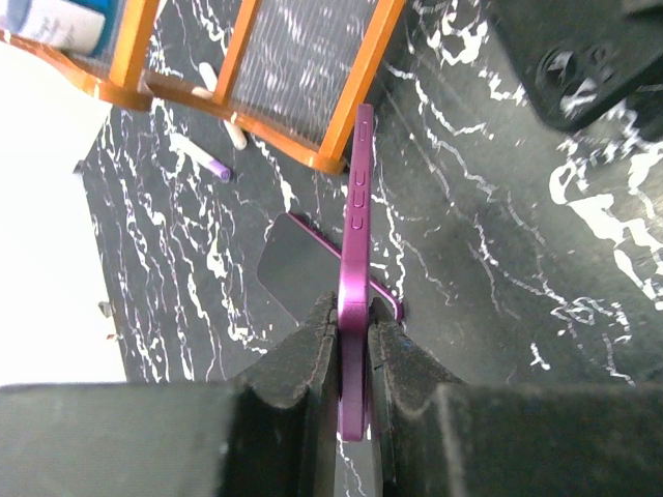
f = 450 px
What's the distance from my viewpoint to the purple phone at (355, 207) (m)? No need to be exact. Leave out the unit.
0.15
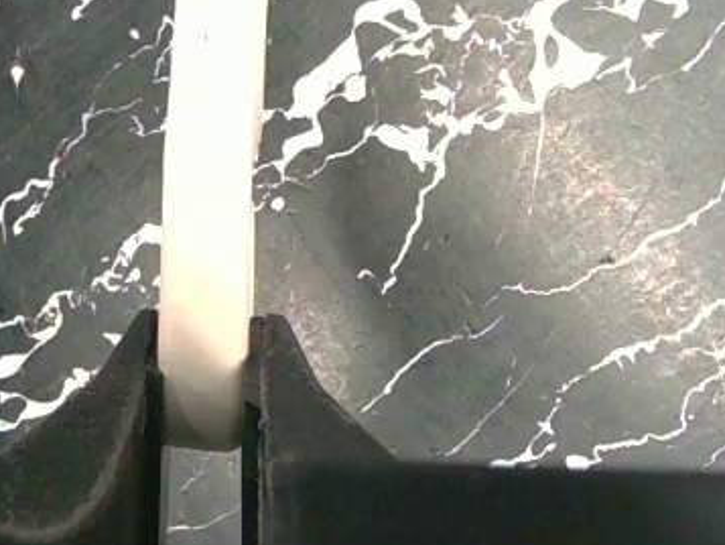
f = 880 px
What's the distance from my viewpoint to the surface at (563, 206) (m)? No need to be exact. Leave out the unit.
0.27
